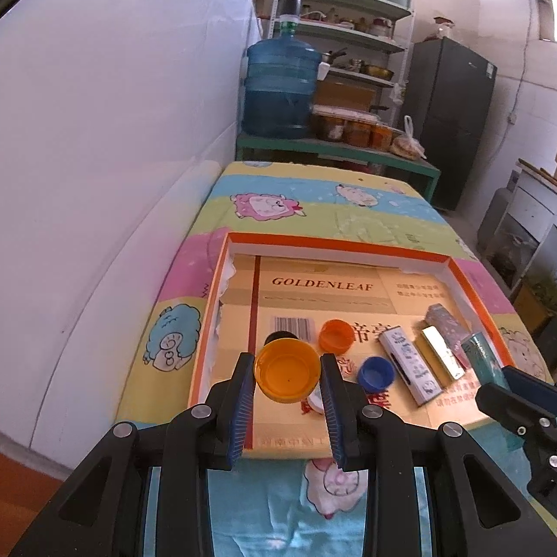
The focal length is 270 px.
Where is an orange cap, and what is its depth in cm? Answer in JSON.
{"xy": [336, 338], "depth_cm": 23.3}
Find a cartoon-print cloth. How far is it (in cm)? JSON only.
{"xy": [295, 507], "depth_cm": 13.4}
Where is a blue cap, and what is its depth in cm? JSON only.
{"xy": [376, 372], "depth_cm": 20.7}
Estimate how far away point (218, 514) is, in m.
0.123
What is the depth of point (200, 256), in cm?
31.1
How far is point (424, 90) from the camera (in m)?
1.346
